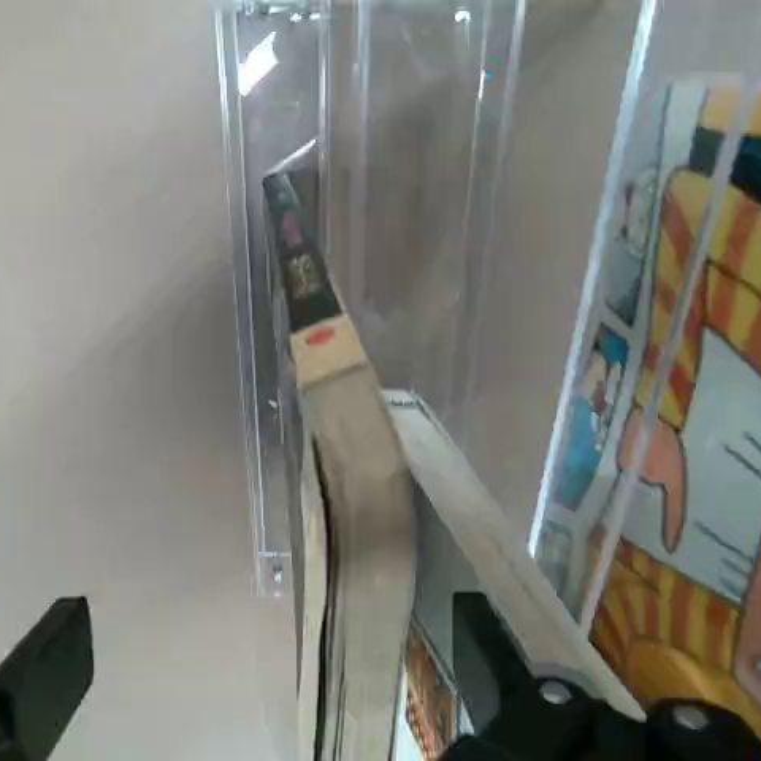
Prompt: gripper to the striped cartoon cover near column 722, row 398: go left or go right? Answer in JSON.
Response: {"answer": "right"}

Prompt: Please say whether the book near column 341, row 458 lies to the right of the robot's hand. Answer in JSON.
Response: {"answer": true}

